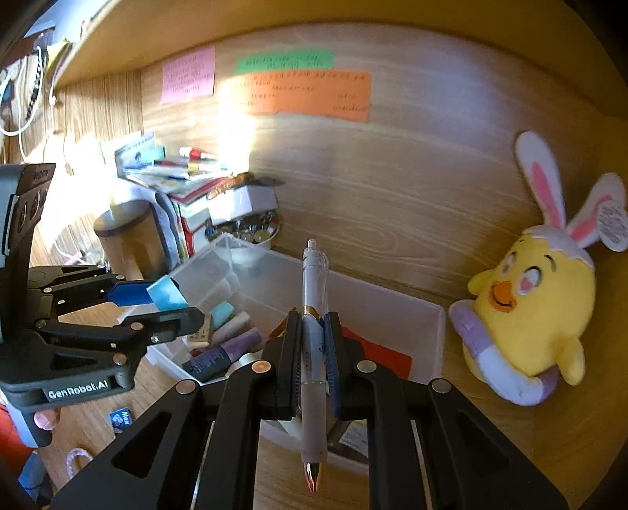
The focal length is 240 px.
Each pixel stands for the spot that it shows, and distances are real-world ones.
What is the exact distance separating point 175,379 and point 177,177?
0.25 m

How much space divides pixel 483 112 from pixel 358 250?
25.3cm

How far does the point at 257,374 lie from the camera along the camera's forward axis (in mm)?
70

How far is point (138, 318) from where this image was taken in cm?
10.9

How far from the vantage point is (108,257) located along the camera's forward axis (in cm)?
23.8

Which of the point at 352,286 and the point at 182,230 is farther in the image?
the point at 182,230

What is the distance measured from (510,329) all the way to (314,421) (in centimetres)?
19.0

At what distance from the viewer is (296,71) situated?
0.24m

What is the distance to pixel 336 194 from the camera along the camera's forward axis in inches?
12.31

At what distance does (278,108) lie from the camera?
0.27 meters

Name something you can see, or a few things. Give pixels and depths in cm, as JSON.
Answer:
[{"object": "white pen", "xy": [314, 353], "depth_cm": 10.2}]

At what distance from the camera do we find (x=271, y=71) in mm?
245

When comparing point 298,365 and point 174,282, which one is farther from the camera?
point 174,282

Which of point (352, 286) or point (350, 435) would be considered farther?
point (352, 286)

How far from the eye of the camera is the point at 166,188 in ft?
0.84

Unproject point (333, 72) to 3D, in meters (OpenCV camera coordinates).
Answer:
(0.029, -0.222, 0.222)

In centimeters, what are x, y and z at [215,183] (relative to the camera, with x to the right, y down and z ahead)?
(-13.3, -10.9, 31.4)
